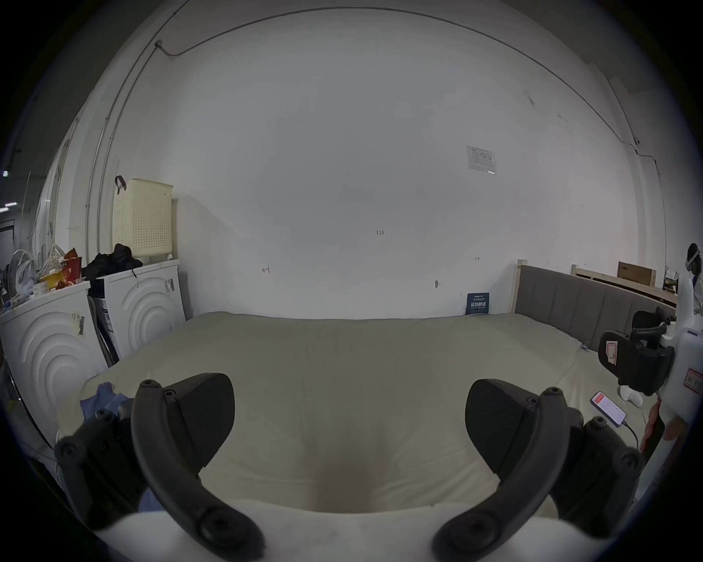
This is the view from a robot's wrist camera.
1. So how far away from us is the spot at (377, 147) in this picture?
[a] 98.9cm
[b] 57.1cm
[a]
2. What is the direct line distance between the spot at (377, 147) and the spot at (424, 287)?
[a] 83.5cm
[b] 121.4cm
[a]
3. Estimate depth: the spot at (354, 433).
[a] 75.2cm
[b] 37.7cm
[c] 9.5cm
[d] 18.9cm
[b]
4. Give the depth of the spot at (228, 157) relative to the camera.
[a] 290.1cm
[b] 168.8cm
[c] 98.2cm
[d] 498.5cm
[c]
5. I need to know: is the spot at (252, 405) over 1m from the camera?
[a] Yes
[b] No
[b]
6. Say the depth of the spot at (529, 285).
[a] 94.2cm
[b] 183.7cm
[a]
